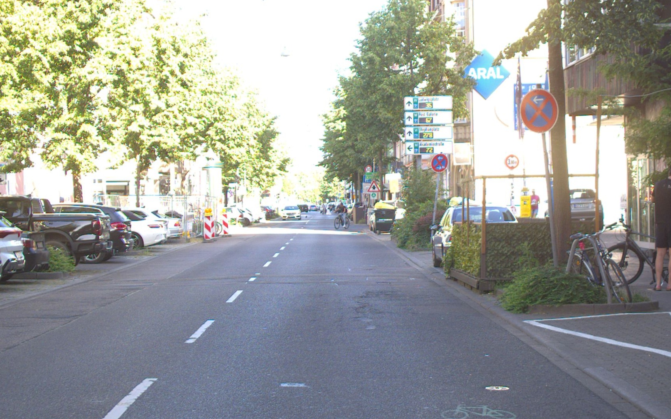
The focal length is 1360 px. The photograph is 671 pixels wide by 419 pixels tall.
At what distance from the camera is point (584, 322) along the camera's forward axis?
54.6 ft

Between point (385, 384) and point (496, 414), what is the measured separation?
1.69 meters

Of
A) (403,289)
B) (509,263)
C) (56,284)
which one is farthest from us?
(56,284)

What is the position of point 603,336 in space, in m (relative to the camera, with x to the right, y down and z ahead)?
(2.97, 1.40, 15.03)

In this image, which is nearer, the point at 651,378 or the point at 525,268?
the point at 651,378

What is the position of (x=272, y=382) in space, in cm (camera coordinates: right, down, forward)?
(-54, 146, 1150)

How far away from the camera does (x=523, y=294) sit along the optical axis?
18.9 meters

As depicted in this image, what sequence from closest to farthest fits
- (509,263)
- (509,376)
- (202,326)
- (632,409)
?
(632,409), (509,376), (202,326), (509,263)

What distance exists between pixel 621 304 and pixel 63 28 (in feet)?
48.1

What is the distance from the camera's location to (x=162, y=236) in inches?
1795

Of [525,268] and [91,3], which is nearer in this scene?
[525,268]

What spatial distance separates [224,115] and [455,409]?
191 ft

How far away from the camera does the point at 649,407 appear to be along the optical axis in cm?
1006

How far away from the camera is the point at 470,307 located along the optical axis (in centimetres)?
2011

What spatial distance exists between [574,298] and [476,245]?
22.7 feet

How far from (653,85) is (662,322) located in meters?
10.6

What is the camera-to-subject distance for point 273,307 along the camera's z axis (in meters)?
19.7

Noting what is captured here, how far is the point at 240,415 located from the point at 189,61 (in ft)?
99.9

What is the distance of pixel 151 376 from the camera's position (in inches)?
464

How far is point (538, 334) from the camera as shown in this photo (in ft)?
50.8

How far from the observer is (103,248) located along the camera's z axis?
106ft

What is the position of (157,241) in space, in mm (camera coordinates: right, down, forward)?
(-5986, 1067, 45522)
